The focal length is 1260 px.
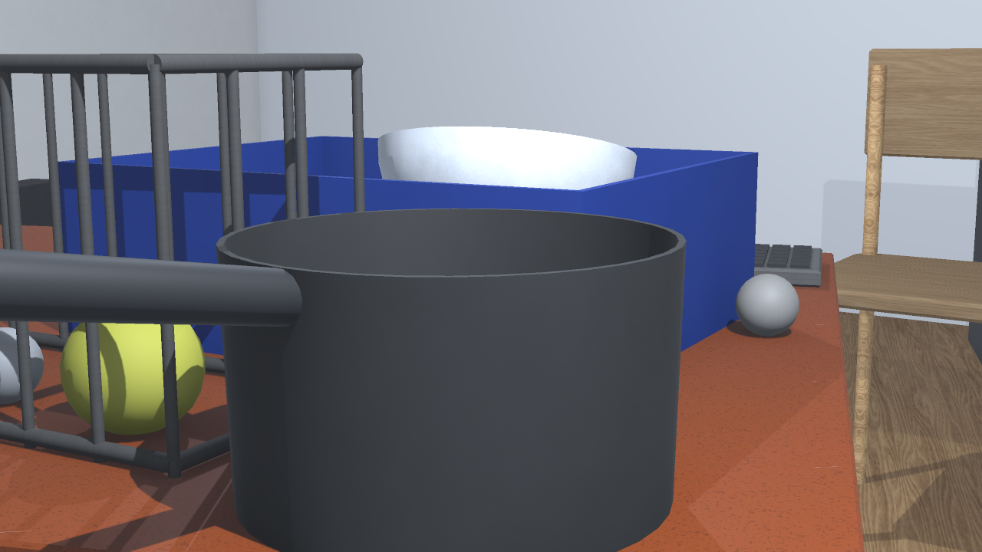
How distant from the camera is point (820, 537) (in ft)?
1.675

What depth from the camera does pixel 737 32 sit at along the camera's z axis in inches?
165.78

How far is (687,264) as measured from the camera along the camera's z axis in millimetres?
823

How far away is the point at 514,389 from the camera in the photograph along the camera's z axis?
460 millimetres

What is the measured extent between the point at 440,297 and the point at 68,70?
0.776 ft

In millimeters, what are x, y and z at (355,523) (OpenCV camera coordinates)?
(-51, 93, 474)

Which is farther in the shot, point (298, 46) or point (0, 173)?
point (298, 46)

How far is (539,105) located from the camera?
15.332 ft

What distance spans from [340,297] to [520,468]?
9.2 centimetres

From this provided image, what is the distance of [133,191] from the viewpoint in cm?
83.8

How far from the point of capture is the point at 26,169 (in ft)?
14.742

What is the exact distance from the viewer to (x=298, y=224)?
607 millimetres

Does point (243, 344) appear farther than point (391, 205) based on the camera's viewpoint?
No

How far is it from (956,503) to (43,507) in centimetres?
216.7

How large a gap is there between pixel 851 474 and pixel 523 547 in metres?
0.192

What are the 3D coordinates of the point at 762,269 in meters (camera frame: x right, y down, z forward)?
(0.227, -0.005, 1.058)

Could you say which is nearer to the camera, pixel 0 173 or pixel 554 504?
pixel 554 504
